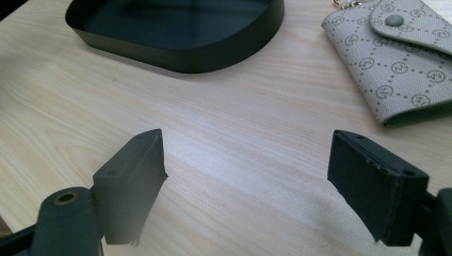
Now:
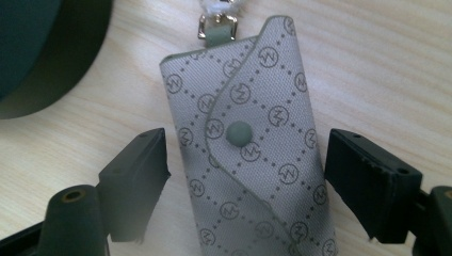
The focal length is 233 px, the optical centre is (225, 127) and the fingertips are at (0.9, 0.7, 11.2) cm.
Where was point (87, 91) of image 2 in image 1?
[268, 52]
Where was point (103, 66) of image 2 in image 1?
[277, 40]
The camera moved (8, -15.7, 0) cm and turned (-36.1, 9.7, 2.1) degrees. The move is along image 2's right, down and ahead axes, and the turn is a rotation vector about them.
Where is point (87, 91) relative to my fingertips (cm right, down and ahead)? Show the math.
In image 1: (268, 52)
Lens distortion: small
Without the rotation = (268, 52) rotated by (36.1, -9.7, -2.1) degrees = (232, -190)
Shift in y = -190 - 91 = -281 px
Pixels from centre = -190 - 127 = -317 px
Depth = (focal length * move down - pixels from centre * move ahead) / shift = (233 * (-15.7) - (-317) * 0) / (-281) = (-3658.1 - 0) / (-281) = -3658.1 / (-281) = 13.0 cm
Right of the camera = (x - centre x) * depth / focal length = (87 - 225) * 13.0 / 233 = -7.7 cm
Down from the camera = (y - centre y) * depth / focal length = (91 - 127) * 13.0 / 233 = -2.0 cm
Offset = (right, down, depth) - fingertips = (-7.7, -2.0, 13.0) - (0.9, 0.7, 11.2) = (-8.6, -2.7, 1.8) cm
If I closed now, would that point be between the fingertips? no
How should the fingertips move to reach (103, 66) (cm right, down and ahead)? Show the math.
In image 1: (277, 40)
Lens distortion: small
Without the rotation = (277, 40) rotated by (36.1, -9.7, -2.1) degrees = (247, -220)
Shift in y = -220 - 66 = -286 px
Pixels from centre = -220 - 127 = -347 px
Depth = (focal length * move down - pixels from centre * move ahead) / shift = (233 * (-15.7) - (-347) * 0) / (-286) = (-3658.1 - 0) / (-286) = -3658.1 / (-286) = 12.8 cm
Right of the camera = (x - centre x) * depth / focal length = (103 - 225) * 12.8 / 233 = -6.7 cm
Down from the camera = (y - centre y) * depth / focal length = (66 - 127) * 12.8 / 233 = -3.4 cm
Offset = (right, down, depth) - fingertips = (-6.7, -3.4, 12.8) - (0.9, 0.7, 11.2) = (-7.6, -4.1, 1.6) cm
If I closed now, would that point be between the fingertips? no
